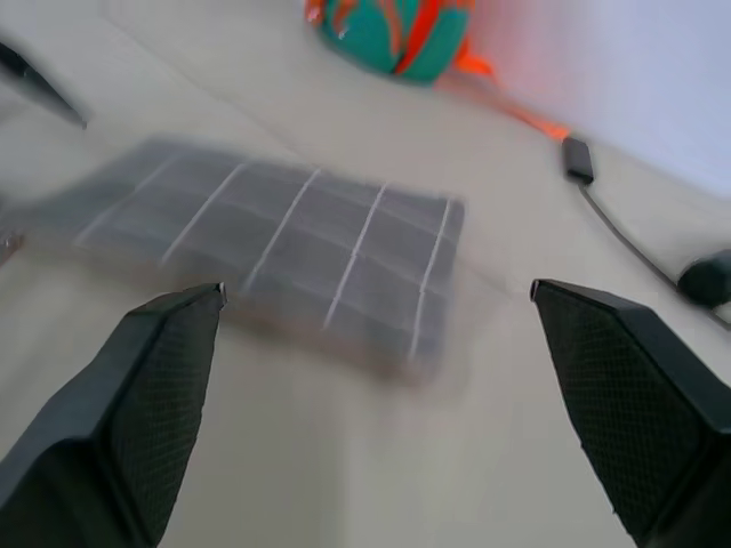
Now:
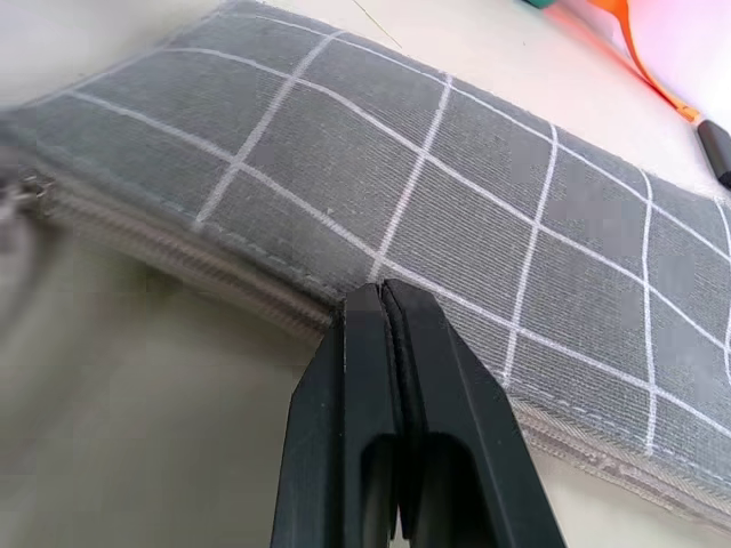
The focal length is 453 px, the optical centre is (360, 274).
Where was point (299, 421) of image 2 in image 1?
on the gripper
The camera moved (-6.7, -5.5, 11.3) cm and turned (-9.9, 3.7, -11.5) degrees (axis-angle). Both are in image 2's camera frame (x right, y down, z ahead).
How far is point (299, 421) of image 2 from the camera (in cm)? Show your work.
Same point in image 1: it moves with the camera, so can't triangulate
Depth by eye: about 6.0 cm
